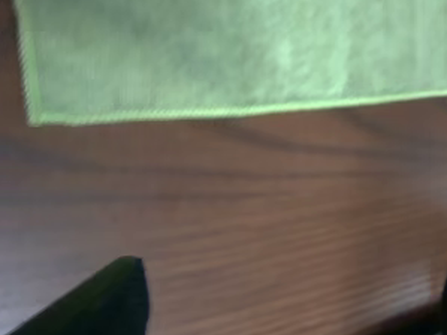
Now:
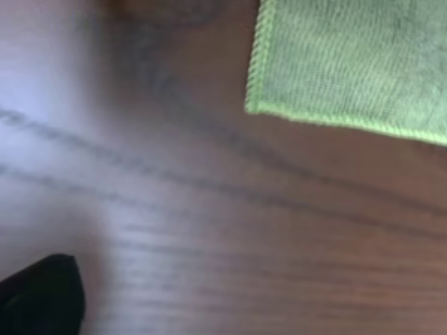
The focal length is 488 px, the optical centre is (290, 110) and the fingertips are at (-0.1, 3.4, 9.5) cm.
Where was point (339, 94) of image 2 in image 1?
[110, 94]
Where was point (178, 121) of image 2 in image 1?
out of view
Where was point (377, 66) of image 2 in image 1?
[132, 66]
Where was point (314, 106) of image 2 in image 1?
[92, 109]
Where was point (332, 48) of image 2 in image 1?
[91, 60]
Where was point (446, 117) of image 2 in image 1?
[201, 94]
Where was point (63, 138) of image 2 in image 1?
out of view
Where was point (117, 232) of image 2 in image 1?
out of view
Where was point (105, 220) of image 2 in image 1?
out of view
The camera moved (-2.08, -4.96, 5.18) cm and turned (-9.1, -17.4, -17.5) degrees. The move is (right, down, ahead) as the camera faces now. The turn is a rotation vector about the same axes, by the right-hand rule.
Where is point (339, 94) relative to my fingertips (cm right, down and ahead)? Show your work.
Match in image 1: (110, 94)
Lens distortion: small
With the camera's turn undone = (110, 94) rotated by (9.1, 17.4, 17.5) degrees = (286, -11)
Shift in y = -11 - 94 = -105 px
Pixels from centre = -11 - 110 = -121 px
Depth = (focal length * move down - pixels from centre * move ahead) / shift = (488 * (-4.96) - (-121) * 5.18) / (-105) = (-2420.48 - (-626.78)) / (-105) = -1793.7 / (-105) = 17.1 cm
Right of the camera = (x - centre x) * depth / focal length = (339 - 290) * 17.1 / 488 = 1.7 cm
Down from the camera = (y - centre y) * depth / focal length = (94 - 110) * 17.1 / 488 = -0.6 cm
From the fingertips = (right, down, depth) - fingertips = (1.7, -0.6, 17.1) - (-0.1, 3.4, 9.5) = (1.8, -4.0, 7.6) cm
Would closing now pinch that exact spot? no
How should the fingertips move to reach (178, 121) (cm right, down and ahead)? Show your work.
Match in image 1: out of view, so can't triangulate
Depth: about 16.2 cm
Right of the camera = (x - centre x) * depth / focal length = (178 - 290) * 16.2 / 488 = -3.7 cm
Down from the camera = (y - centre y) * depth / focal length = (121 - 110) * 16.2 / 488 = 0.4 cm
From the fingertips = (right, down, depth) - fingertips = (-3.7, 0.4, 16.2) - (-0.1, 3.4, 9.5) = (-3.6, -3.0, 6.7) cm
Would closing now pinch that exact spot? no
